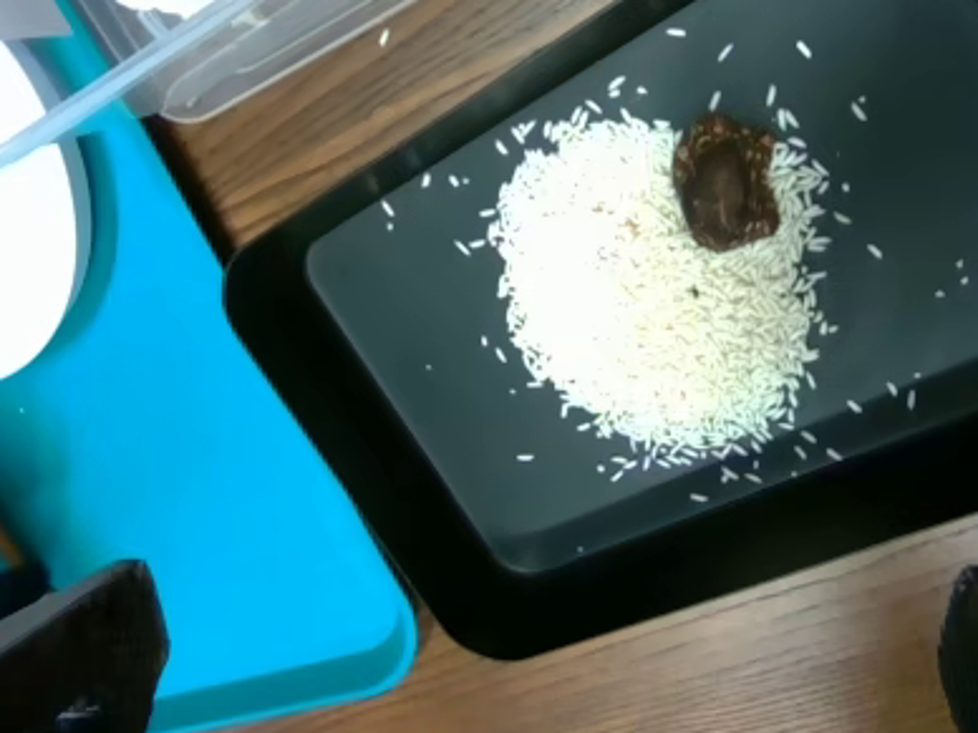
How far forward, along the gripper's axis, is the black tray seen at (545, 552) from the tips of the jaws (mm)?
197
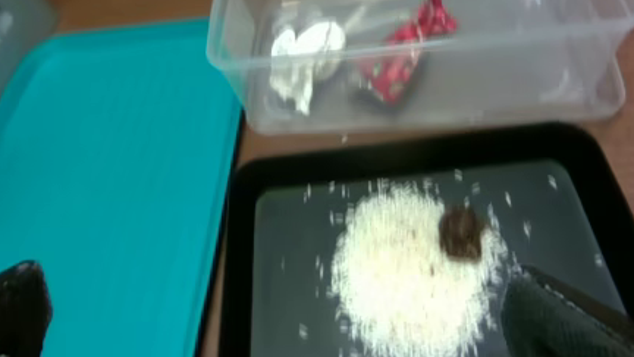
How far forward, along the gripper's axis, is the black tray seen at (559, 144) from the tips of the jaws (mm)?
243
